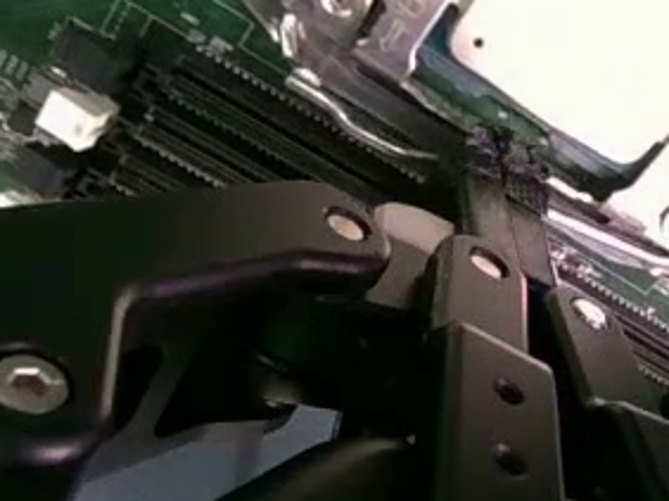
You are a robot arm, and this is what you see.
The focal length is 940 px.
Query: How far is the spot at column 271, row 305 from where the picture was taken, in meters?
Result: Roughly 0.104 m.
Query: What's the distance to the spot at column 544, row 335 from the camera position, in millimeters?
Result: Roughly 119 mm.
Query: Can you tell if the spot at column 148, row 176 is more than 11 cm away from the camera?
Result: Yes.
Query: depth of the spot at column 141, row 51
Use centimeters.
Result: Roughly 14.0 cm.
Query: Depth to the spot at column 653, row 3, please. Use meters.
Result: Roughly 0.134 m.
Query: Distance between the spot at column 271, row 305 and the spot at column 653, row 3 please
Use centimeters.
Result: Roughly 7.4 cm.
